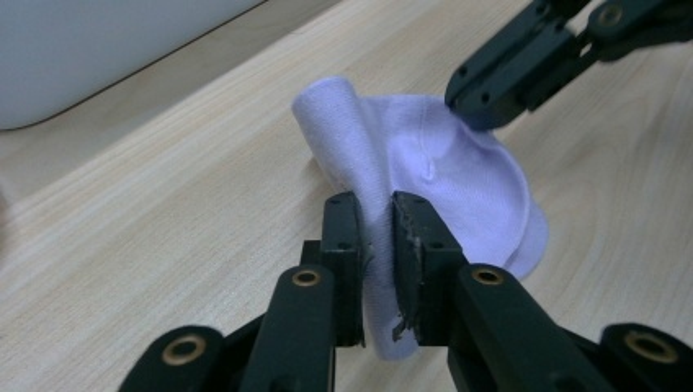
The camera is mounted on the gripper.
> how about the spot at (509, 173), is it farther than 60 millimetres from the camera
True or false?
True
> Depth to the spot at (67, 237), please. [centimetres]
Approx. 13.4 centimetres
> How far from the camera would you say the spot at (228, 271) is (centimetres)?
Approx. 13.1 centimetres
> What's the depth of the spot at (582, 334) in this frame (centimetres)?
Approx. 12.9 centimetres
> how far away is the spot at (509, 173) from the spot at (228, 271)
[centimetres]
Approx. 10.8 centimetres
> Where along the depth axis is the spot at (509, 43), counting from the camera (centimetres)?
Approx. 11.2 centimetres
